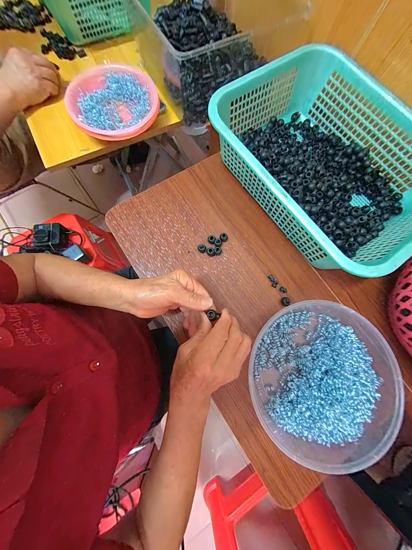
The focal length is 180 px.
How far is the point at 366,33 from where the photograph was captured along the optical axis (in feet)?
1.113

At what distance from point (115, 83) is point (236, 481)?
4.459ft

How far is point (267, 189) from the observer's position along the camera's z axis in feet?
0.979

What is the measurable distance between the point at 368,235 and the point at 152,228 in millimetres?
411

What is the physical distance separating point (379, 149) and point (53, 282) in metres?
0.650

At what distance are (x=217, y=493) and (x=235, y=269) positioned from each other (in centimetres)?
94.6

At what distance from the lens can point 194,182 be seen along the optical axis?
38.1 cm

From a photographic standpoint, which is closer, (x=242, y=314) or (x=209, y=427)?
(x=242, y=314)

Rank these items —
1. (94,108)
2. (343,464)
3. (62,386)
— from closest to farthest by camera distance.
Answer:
1. (62,386)
2. (343,464)
3. (94,108)

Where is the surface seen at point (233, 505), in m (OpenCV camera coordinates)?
(0.094, 0.789, 0.602)

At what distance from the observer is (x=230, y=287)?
335 millimetres

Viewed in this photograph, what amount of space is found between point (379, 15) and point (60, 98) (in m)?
0.704

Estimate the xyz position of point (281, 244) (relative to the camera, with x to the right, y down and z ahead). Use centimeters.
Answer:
(14.9, -6.0, 34.8)

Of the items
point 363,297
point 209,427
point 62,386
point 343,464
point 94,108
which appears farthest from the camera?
point 209,427

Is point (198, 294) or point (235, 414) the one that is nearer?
point (198, 294)

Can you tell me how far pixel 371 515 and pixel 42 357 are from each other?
151.5 cm

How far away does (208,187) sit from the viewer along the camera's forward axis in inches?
15.06

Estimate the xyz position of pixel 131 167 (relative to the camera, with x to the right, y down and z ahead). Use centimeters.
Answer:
(-42.1, -60.7, 99.3)

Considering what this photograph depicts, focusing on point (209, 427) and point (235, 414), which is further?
point (209, 427)

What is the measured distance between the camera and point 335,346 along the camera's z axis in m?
0.290

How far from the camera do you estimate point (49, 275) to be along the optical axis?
266 mm

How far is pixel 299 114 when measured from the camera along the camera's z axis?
16.63 inches

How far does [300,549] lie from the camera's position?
72.3cm
